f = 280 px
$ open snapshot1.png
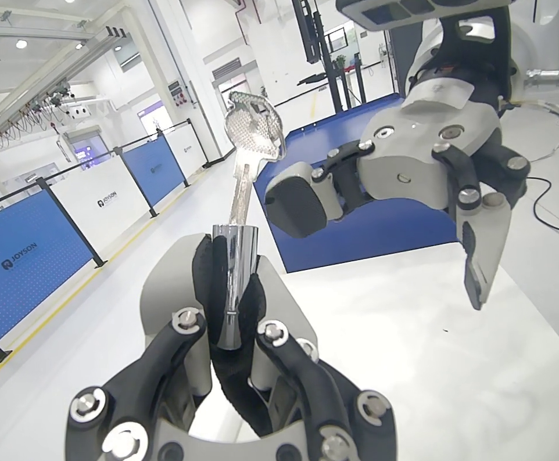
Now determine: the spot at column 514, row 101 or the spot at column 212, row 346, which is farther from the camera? spot at column 514, row 101
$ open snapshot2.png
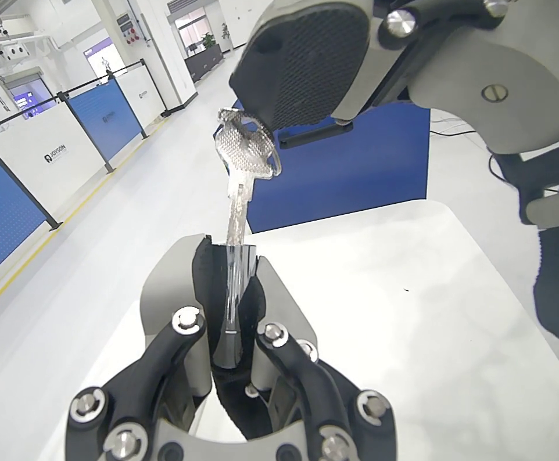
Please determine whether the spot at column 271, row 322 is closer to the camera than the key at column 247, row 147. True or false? True.
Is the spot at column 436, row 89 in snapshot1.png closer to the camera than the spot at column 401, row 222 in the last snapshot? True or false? True.
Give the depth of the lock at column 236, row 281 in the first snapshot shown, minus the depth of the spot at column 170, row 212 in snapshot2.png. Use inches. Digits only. -85.8
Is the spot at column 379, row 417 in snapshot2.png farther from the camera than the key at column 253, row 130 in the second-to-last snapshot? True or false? False.
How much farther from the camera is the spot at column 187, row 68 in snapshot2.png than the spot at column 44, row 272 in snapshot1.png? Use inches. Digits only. 156.5
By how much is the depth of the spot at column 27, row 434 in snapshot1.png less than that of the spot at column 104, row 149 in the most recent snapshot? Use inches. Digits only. 110.4
